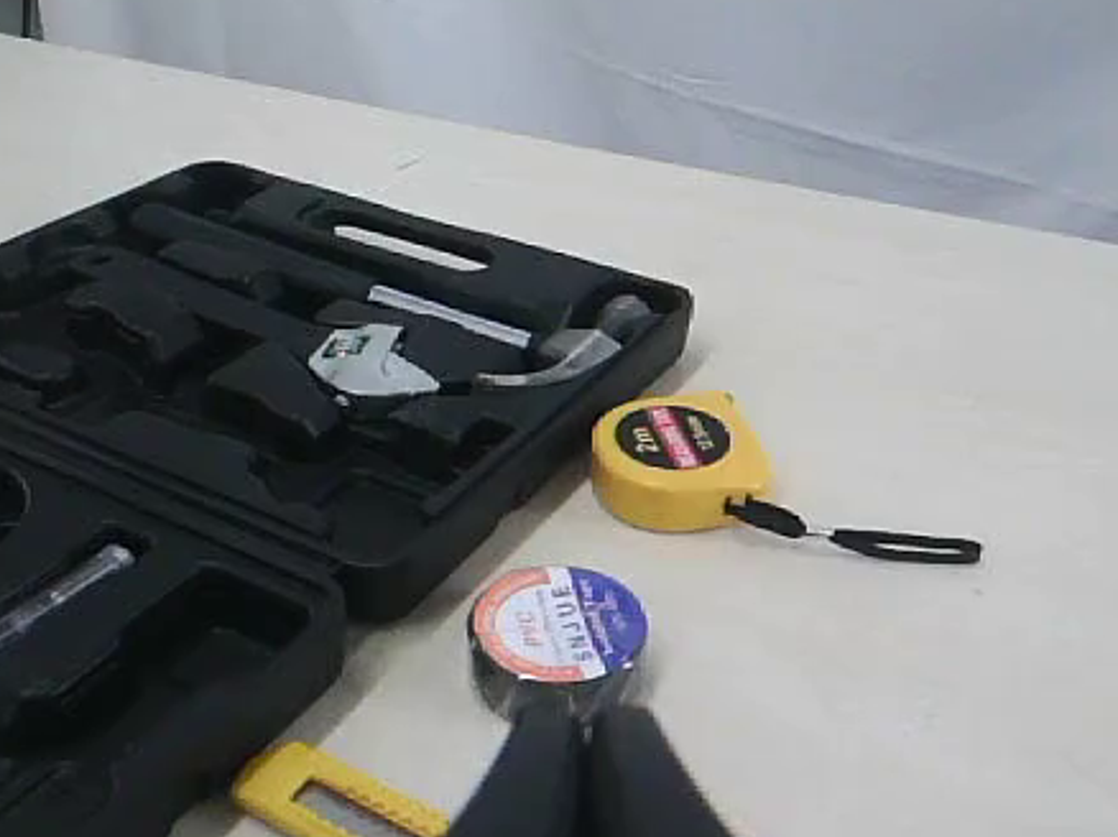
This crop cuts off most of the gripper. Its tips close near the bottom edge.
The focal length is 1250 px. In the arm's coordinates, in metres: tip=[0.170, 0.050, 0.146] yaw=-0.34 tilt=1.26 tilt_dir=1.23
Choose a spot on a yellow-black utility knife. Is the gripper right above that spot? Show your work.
Yellow-black utility knife: pixel (340, 805)
Spot straight below the gripper: below the picture
Gap right in the picture ≈ -0.056 m
Gap up in the picture ≈ 0.140 m
Picture right, in the arm's axes = (cos(yaw), sin(yaw)) = (cos(-0.34), sin(-0.34)) = (0.943, -0.333)
Picture up, in the arm's axes = (-sin(yaw), cos(yaw)) = (0.333, 0.943)
Move = gap right × picture right + gap up × picture up = -0.056 × (0.943, -0.333) + 0.140 × (0.333, 0.943) = (-0.006, 0.151) m
New position = tip + move = (0.170, 0.050) + (-0.006, 0.151) = (0.164, 0.201) m
Length of the move = √((-0.006)² + 0.151²) = 0.151 m
Lined up (within 0.02 m)? 0.151 ≥ 0.02, so no
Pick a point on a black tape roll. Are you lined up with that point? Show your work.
Black tape roll: pixel (557, 634)
Spot straight below the gripper: below the picture
Gap right in the picture ≈ 0.003 m
Gap up in the picture ≈ 0.191 m
Picture right, in the arm's axes = (cos(yaw), sin(yaw)) = (cos(-0.34), sin(-0.34)) = (0.943, -0.333)
Picture up, in the arm's axes = (-sin(yaw), cos(yaw)) = (0.333, 0.943)
Move = gap right × picture right + gap up × picture up = 0.003 × (0.943, -0.333) + 0.191 × (0.333, 0.943) = (0.066, 0.179) m
New position = tip + move = (0.170, 0.050) + (0.066, 0.179) = (0.236, 0.229) m
Length of the move = √(0.066² + 0.179²) = 0.191 m
Lined up (within 0.02 m)? 0.191 ≥ 0.02, so no
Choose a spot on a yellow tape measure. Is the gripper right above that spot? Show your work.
Yellow tape measure: pixel (672, 458)
Spot straight below the gripper: below the picture
Gap right in the picture ≈ 0.045 m
Gap up in the picture ≈ 0.282 m
Picture right, in the arm's axes = (cos(yaw), sin(yaw)) = (cos(-0.34), sin(-0.34)) = (0.943, -0.333)
Picture up, in the arm's axes = (-sin(yaw), cos(yaw)) = (0.333, 0.943)
Move = gap right × picture right + gap up × picture up = 0.045 × (0.943, -0.333) + 0.282 × (0.333, 0.943) = (0.136, 0.251) m
New position = tip + move = (0.170, 0.050) + (0.136, 0.251) = (0.306, 0.301) m
Length of the move = √(0.136² + 0.251²) = 0.285 m
Lined up (within 0.02 m)? 0.285 ≥ 0.02, so no
